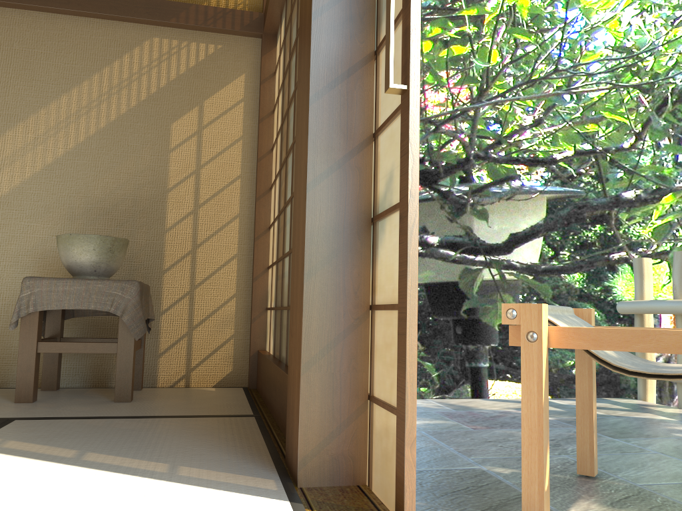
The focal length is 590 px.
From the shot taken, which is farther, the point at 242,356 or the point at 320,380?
the point at 242,356

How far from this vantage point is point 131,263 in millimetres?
3538

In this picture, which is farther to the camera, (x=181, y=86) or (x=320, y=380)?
(x=181, y=86)

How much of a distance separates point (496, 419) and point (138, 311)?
6.53 feet

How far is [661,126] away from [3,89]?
21.2ft

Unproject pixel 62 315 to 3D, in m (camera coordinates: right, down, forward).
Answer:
(-1.54, 0.33, 3.26)

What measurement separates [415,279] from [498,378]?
21.7 feet

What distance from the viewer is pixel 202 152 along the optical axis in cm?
369

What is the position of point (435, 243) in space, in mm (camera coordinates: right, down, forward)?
(1305, -169, 8121)

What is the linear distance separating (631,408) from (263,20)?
11.2 ft

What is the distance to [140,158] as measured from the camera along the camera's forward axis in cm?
361

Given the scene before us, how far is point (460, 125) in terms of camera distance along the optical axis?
8.13m

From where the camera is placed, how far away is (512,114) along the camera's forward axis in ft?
25.5

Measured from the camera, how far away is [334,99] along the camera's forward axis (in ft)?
5.52

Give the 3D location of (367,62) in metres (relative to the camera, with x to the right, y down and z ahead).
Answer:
(0.08, -0.56, 1.71)

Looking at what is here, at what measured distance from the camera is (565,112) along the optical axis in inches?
291

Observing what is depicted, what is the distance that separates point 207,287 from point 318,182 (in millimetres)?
2149

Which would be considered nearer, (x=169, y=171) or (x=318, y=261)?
(x=318, y=261)

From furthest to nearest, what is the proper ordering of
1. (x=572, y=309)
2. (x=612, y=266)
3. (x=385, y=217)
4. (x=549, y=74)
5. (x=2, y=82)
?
(x=549, y=74), (x=612, y=266), (x=2, y=82), (x=572, y=309), (x=385, y=217)

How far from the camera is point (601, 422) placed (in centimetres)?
326

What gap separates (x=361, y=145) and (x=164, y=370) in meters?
2.37

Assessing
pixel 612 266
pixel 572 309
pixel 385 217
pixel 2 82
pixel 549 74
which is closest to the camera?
pixel 385 217

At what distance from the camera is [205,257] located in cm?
363
